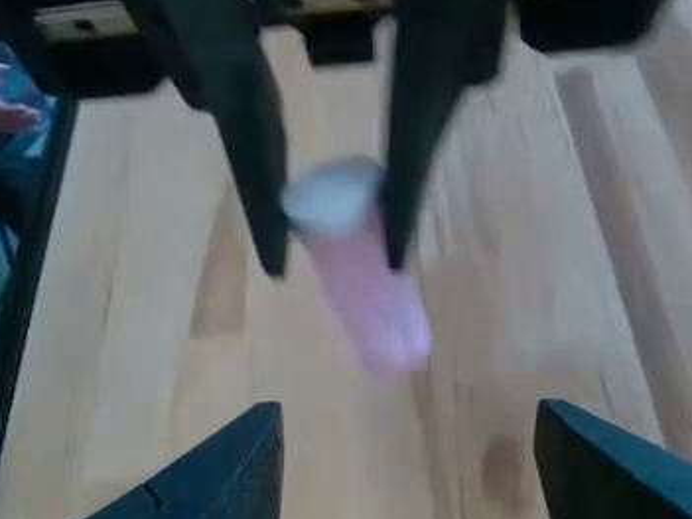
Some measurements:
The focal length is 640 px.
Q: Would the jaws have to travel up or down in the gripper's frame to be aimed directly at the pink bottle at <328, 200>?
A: Up.
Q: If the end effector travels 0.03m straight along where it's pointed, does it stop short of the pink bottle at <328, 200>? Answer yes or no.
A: Yes.
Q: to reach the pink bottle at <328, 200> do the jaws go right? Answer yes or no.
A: No.
